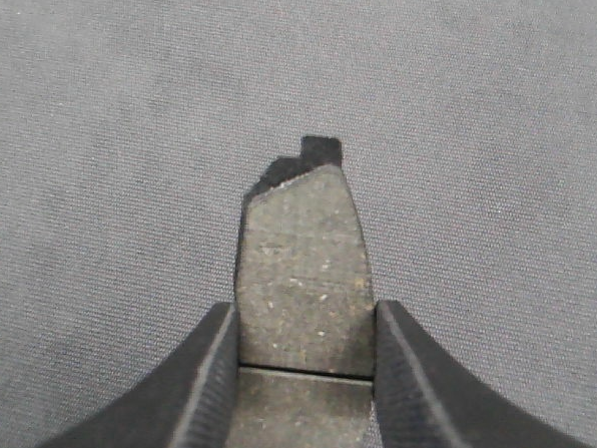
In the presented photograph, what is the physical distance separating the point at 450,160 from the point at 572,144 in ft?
0.238

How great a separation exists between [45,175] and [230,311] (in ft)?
0.811

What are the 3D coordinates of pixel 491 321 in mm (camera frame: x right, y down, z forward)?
(104, 52, 268)

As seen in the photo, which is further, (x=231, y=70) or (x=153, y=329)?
(x=231, y=70)

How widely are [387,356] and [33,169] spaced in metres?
0.281

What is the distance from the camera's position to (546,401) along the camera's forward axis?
256mm

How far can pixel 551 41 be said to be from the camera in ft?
1.028

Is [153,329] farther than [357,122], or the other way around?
[357,122]

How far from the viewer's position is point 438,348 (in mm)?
92

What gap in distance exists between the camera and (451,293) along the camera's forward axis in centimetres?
27.3

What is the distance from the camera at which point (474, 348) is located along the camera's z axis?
26.5cm

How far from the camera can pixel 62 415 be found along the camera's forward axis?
0.888 ft

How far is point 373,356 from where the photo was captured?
11.9cm

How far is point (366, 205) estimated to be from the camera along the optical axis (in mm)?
290

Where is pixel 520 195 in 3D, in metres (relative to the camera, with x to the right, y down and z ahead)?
(0.128, -0.016, 0.286)

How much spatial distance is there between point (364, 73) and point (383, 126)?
39mm

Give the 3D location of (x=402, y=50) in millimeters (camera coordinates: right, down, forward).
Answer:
(67, -112, 318)

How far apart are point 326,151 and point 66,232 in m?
0.223

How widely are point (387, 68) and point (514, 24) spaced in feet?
0.289

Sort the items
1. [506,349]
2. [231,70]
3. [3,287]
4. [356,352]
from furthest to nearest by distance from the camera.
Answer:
[231,70] > [3,287] > [506,349] > [356,352]

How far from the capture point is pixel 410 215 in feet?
0.940

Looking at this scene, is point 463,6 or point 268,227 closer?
point 268,227

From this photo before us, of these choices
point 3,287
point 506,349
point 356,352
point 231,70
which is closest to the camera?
point 356,352
